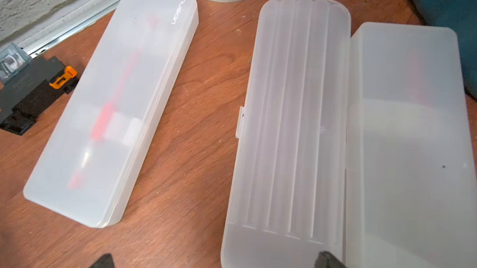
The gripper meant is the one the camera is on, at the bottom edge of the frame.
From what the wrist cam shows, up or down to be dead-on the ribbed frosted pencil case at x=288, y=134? Up.
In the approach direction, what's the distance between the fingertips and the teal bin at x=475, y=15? 12.1 centimeters.
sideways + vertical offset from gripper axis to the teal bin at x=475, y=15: Right by 18.8 centimeters and up by 9.2 centimeters.
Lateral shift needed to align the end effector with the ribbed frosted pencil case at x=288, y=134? Right by 5.1 centimeters.
